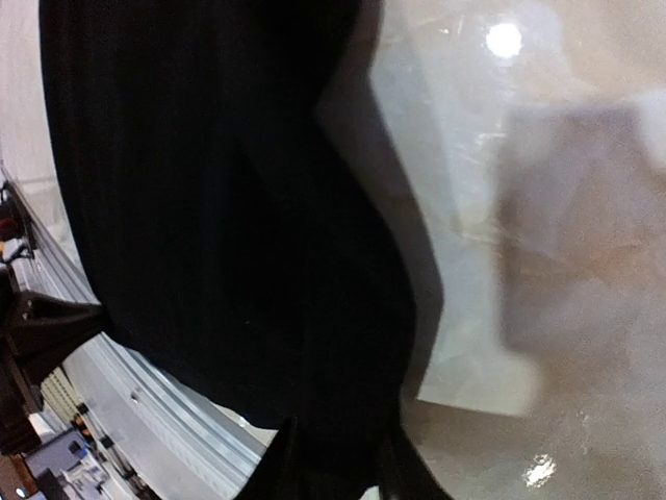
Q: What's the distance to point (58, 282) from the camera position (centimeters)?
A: 32.9 centimeters from the camera.
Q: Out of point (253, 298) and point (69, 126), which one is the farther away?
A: Point (69, 126), by depth.
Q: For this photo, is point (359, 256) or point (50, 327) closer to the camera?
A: Point (359, 256) is nearer.
